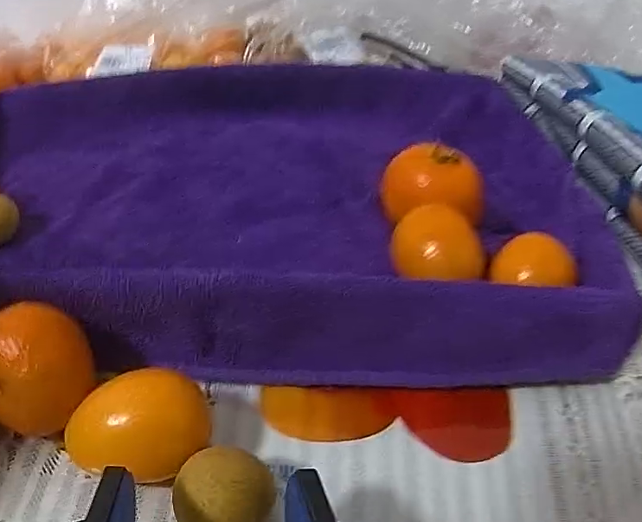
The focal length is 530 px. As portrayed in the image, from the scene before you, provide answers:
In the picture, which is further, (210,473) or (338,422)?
(338,422)

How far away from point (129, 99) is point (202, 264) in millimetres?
164

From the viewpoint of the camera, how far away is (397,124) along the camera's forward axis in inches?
12.05

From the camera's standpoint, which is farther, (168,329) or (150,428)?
(168,329)

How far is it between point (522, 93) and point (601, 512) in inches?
9.17

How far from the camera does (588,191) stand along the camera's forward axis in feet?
0.67

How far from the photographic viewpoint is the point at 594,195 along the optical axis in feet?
0.82

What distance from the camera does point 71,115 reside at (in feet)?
1.02

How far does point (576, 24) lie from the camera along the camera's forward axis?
0.39 meters

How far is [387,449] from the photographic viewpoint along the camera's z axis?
0.503 feet

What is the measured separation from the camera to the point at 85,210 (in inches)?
9.55

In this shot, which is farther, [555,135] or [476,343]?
[555,135]

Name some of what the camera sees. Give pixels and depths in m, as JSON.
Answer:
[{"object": "loose greenish fruit", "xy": [224, 510], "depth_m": 0.111}, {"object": "purple towel", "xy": [244, 175], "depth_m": 0.265}]

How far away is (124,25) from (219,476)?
0.40 m

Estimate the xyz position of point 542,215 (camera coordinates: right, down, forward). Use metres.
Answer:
(0.098, -0.023, 0.221)

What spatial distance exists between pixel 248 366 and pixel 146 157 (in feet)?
0.56

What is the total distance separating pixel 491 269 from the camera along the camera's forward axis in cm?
18.8

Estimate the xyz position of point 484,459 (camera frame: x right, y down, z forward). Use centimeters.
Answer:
(5.2, 5.8, 15.0)
